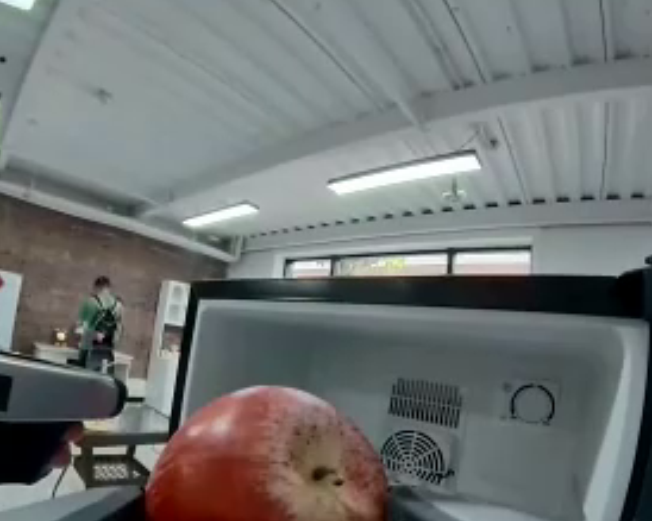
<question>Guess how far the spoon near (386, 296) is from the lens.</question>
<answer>Not in this picture.</answer>
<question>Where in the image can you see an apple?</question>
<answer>(267, 507)</answer>
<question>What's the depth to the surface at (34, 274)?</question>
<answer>3.40 m.</answer>
